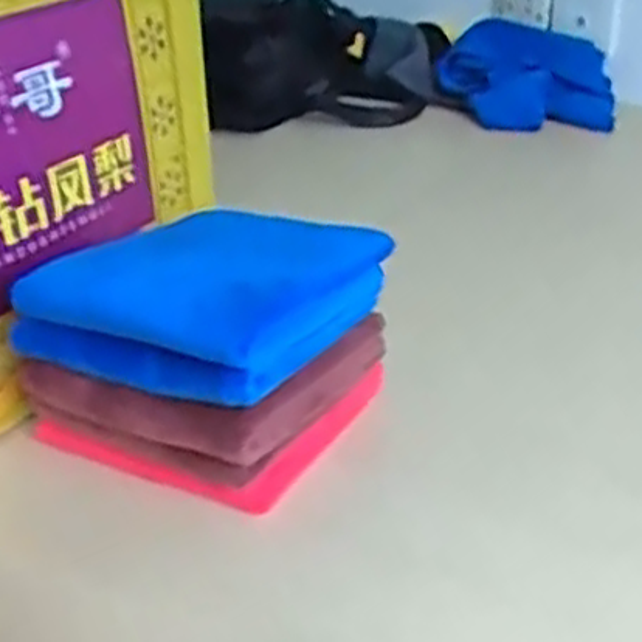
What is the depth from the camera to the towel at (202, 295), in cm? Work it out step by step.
Edge pixels: (17, 280), (356, 325)
Actual size across the view: about 21.4 cm
Size in pixels = sqrt((356 - 17)^2 + (325 - 280)^2) = 342 px
Focal length: about 1000 px
Distance = focal length * actual size / size in pixels = 1000 * 21.4 / 342 = 62.6 cm
